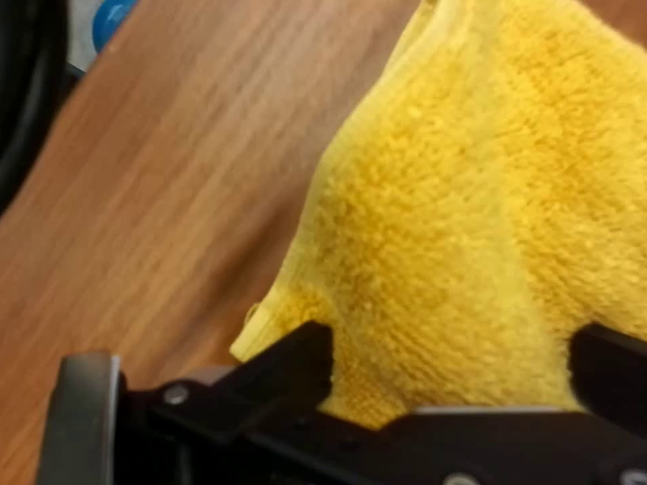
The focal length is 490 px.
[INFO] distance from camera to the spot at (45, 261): 16.0 cm
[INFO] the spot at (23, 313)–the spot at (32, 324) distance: 0.4 cm
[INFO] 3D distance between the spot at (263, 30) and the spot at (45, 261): 9.9 cm
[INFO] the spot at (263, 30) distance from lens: 14.9 cm
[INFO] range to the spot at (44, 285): 16.0 cm
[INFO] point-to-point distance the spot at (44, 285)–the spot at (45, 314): 0.9 cm
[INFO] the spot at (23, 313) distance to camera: 16.2 cm
